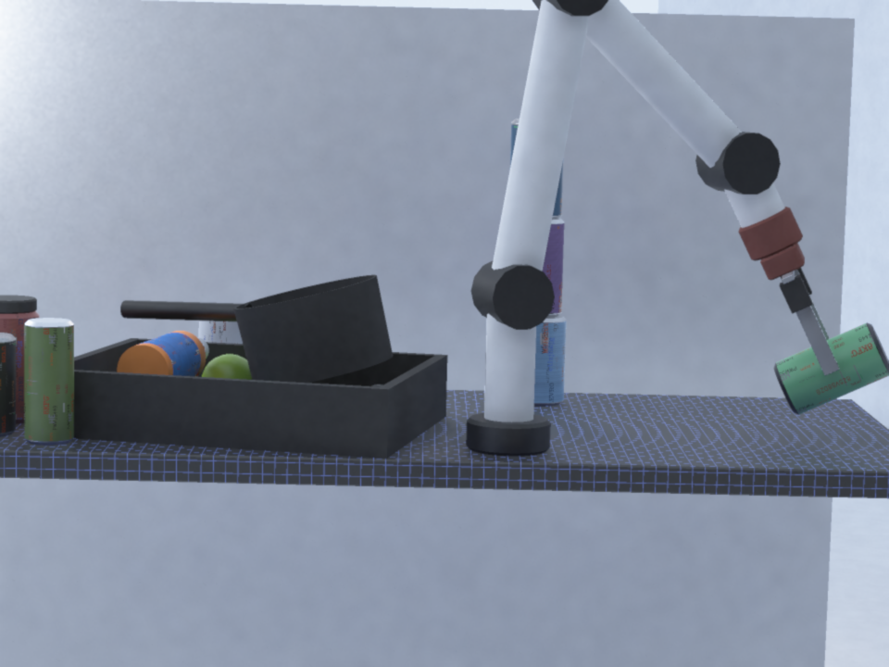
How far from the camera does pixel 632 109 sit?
9.991 feet

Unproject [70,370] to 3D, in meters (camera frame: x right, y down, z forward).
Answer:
(-0.406, 0.040, 2.442)

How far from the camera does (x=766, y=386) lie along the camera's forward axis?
3093 millimetres

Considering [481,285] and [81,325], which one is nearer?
[481,285]

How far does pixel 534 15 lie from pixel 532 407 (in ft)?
2.480

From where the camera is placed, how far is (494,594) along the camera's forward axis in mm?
3126

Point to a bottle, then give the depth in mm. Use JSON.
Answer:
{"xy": [167, 356], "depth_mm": 2495}

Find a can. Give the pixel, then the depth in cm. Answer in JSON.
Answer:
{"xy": [49, 381], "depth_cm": 242.6}

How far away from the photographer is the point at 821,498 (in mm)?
3112

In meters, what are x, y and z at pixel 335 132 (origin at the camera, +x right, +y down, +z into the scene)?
(-0.147, -0.273, 3.046)

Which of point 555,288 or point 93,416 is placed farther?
point 555,288

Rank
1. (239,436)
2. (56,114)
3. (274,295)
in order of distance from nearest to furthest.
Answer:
(239,436) < (274,295) < (56,114)

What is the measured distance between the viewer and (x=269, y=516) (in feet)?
10.205

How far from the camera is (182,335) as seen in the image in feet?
8.485

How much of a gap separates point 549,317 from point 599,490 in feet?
1.427

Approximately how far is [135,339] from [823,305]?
3.130 feet

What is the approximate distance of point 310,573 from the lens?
312.1 cm

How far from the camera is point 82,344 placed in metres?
3.080

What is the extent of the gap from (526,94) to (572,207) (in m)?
0.634
